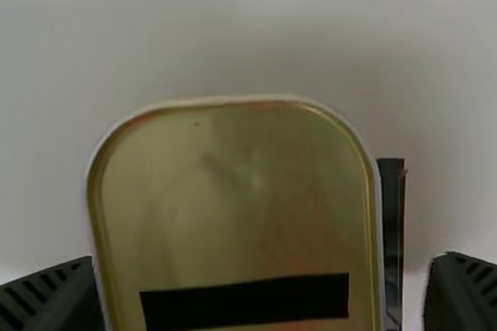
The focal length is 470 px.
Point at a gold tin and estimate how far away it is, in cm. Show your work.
Location: (243, 215)
Edges: (106, 315), (385, 306)
Apparent size = √((385 - 106)² + (315 - 306)²) = 279 px
Physical size ≈ 5.8 cm
Depth = focal length × physical size / apparent size = 470 × 5.8 / 279 = 9.8 cm
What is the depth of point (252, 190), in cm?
9.2
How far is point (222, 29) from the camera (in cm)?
12.6
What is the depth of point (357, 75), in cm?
13.0
